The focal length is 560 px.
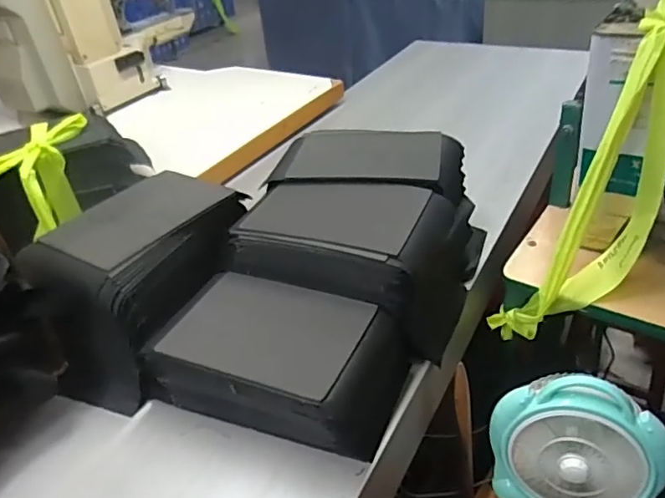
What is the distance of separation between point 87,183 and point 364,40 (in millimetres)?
1931

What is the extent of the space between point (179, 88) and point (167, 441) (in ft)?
3.52

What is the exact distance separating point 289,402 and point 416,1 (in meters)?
2.24

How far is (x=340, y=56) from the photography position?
272.7cm

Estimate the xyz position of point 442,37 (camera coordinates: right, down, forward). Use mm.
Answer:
(486, -930, 2429)

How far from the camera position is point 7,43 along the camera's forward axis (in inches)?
50.73

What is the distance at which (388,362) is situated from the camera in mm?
665

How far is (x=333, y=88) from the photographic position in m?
1.42

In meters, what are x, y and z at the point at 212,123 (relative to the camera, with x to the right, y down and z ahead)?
(-0.271, -0.285, 1.286)

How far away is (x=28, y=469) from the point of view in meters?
0.67

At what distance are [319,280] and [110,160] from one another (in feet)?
1.59

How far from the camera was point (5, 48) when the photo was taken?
129.2 centimetres

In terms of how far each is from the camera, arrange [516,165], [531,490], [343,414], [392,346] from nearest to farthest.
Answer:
1. [343,414]
2. [392,346]
3. [531,490]
4. [516,165]

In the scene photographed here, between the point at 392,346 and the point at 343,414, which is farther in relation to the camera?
the point at 392,346

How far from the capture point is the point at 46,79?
1.31 metres

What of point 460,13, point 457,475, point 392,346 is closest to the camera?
point 392,346

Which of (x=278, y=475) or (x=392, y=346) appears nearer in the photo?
(x=278, y=475)

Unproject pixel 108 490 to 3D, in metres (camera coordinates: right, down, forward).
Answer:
(-0.243, 0.262, 0.624)

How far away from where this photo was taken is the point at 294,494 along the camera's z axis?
589 mm

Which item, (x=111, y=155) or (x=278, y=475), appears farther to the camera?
(x=111, y=155)

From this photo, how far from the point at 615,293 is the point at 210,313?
0.56m

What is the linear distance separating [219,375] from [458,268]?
0.38 metres

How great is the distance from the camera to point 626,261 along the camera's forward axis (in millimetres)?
740
